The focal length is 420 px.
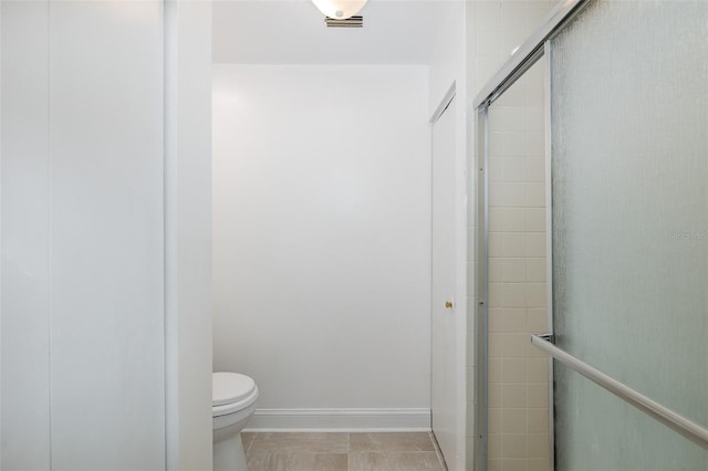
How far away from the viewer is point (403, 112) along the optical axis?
2680 mm

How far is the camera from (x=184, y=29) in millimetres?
1309

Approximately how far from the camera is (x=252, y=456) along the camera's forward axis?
234cm

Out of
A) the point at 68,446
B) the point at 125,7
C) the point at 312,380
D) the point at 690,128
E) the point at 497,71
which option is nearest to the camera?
the point at 690,128

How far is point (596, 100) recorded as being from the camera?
92cm

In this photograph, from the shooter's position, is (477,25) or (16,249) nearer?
(16,249)

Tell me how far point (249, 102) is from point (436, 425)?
2.31 m

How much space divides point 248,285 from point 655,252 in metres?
2.29

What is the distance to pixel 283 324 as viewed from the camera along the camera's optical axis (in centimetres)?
267

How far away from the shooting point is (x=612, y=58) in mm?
865

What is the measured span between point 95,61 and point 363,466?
2.17 meters

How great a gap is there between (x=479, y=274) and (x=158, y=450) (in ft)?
4.17

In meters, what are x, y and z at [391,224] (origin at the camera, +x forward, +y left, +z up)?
(2.69, -0.24, 0.07)

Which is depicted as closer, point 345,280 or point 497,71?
point 497,71

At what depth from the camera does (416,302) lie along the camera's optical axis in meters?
2.69

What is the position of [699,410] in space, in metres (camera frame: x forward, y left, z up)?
(0.66, -0.55, -0.28)

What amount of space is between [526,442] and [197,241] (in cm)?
129

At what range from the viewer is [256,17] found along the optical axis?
6.95 ft

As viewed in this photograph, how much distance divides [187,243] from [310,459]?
1583 millimetres

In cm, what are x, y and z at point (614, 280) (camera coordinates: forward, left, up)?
(87, -54, -9)

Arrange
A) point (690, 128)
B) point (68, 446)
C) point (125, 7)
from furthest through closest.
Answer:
point (125, 7), point (68, 446), point (690, 128)

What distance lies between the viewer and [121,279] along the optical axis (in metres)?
1.08

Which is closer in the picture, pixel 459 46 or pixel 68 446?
pixel 68 446
